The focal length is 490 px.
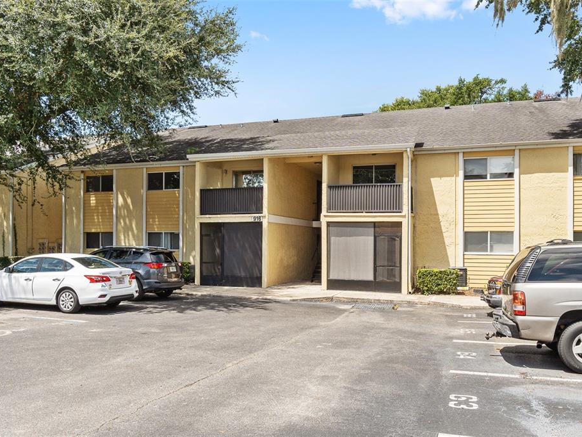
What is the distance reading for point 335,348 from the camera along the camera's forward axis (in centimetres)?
860

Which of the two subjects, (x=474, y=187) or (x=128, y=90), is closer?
(x=128, y=90)

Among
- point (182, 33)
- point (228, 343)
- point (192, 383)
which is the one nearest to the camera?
point (192, 383)

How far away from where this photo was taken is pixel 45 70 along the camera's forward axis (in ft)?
46.7

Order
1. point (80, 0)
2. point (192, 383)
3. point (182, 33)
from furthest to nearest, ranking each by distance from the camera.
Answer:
point (182, 33)
point (80, 0)
point (192, 383)

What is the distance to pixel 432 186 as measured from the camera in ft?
63.2

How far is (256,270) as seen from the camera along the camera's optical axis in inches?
777

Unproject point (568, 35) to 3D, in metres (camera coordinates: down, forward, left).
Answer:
(-6.19, 16.57, -9.39)

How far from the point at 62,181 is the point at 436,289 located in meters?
15.4

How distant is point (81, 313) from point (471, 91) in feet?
113

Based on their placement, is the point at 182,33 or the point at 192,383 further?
the point at 182,33

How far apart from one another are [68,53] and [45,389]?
11656 millimetres

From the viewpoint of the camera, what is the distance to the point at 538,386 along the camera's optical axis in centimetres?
631

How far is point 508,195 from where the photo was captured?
18.2 metres

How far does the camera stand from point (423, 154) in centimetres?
1940

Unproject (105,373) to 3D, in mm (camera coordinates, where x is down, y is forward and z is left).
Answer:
(2092, 6701, 2492)

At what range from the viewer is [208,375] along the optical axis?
6.66m

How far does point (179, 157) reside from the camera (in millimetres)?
22577

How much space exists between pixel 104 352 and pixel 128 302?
290 inches

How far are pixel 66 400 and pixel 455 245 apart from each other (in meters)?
16.0

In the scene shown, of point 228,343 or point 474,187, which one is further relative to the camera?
point 474,187

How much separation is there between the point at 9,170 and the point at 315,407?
18510 mm

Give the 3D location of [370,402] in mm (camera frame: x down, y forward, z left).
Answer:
(2092, 5598, -903)
